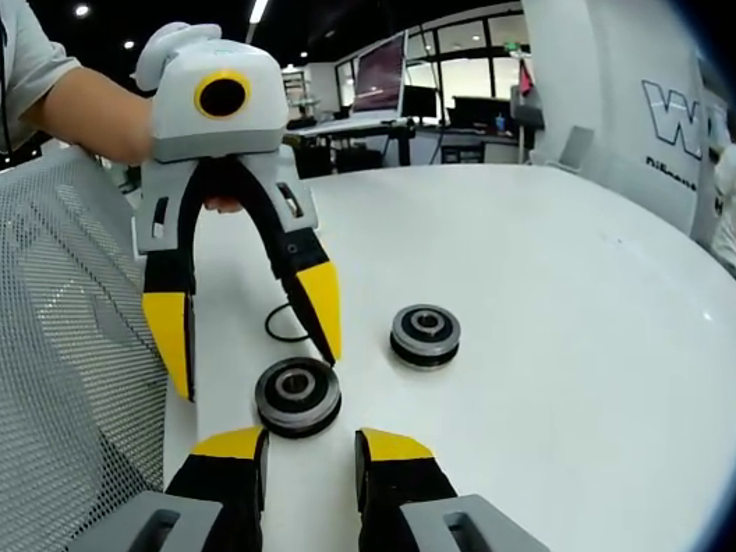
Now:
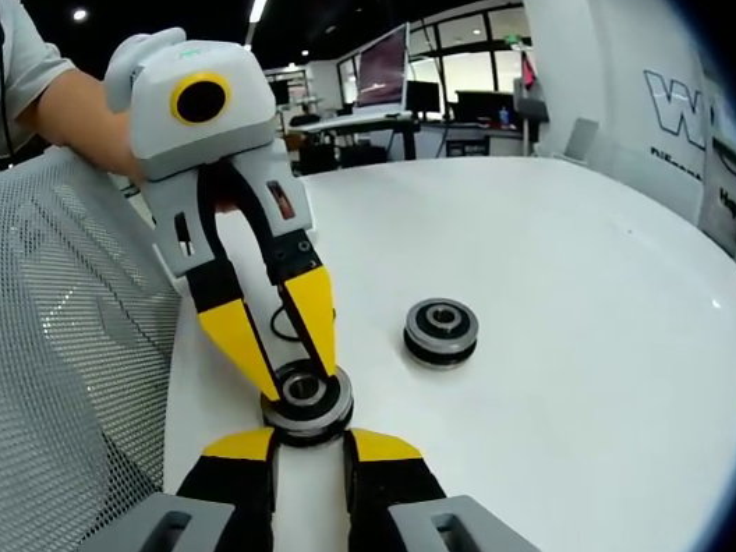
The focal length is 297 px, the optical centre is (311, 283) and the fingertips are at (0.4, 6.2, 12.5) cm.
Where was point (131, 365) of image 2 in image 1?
[125, 364]
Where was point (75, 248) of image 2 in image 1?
[68, 247]
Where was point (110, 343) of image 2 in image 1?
[105, 341]
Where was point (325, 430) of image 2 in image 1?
[314, 422]
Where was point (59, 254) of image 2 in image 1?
[58, 253]
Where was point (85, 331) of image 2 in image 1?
[81, 329]
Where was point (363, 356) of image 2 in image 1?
[352, 356]
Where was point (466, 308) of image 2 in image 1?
[449, 314]
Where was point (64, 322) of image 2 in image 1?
[61, 320]
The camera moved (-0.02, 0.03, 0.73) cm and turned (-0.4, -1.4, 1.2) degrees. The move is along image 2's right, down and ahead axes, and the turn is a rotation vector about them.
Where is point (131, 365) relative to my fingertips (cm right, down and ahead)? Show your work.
Match in image 1: (125, 364)
Lens distortion: too large to triangulate
Depth by eye ≈ 16.4 cm
Right of the camera ≈ -11.8 cm
Down from the camera ≈ 5.4 cm
Offset = (right, down, depth) - fingertips = (-11.8, 5.4, 16.4) - (0.4, 6.2, 12.5) = (-12.2, -0.8, 3.9) cm
Between the fingers? no
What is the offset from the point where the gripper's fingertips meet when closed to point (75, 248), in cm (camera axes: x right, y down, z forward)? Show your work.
Match in image 1: (68, 247)
Lens distortion: too large to triangulate
Depth by eye ≈ 16.8 cm
Right of the camera ≈ -17.5 cm
Down from the camera ≈ -2.6 cm
Offset = (right, down, depth) - fingertips = (-17.5, -2.6, 16.8) - (0.4, 6.2, 12.5) = (-17.9, -8.8, 4.3) cm
Between the fingers? no
